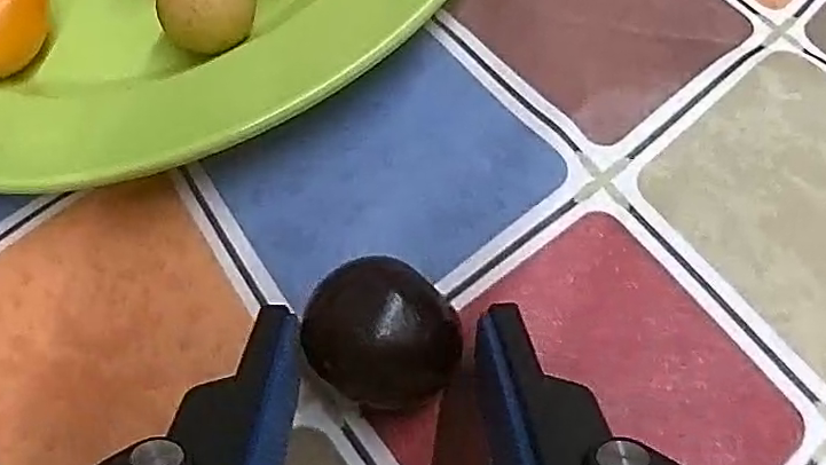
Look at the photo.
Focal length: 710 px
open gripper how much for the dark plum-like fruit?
Around 2.9 cm
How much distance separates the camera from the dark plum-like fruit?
Around 11.6 cm
